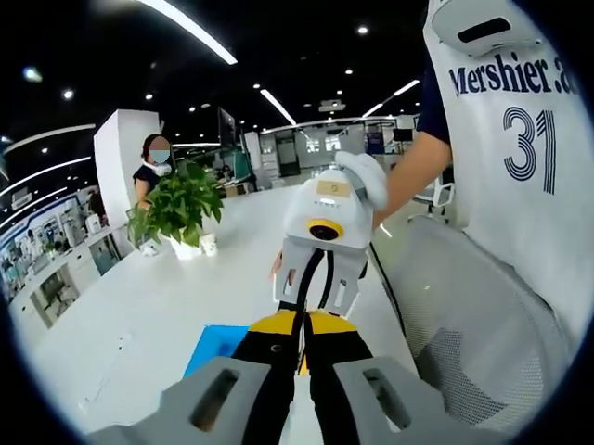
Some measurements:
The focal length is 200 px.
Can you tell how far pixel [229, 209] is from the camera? 1.358 m
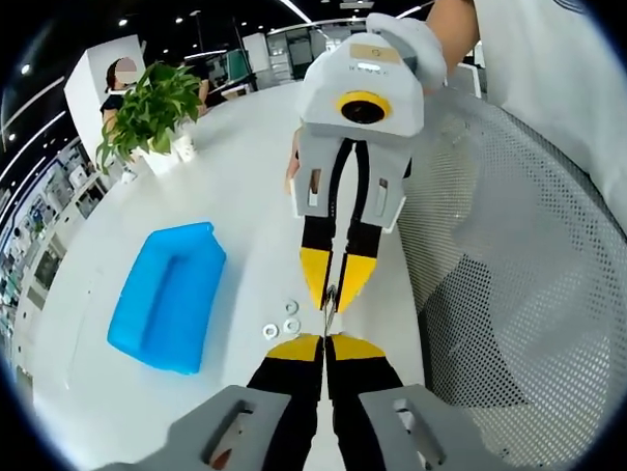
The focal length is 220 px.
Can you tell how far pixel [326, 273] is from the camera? 0.149 m
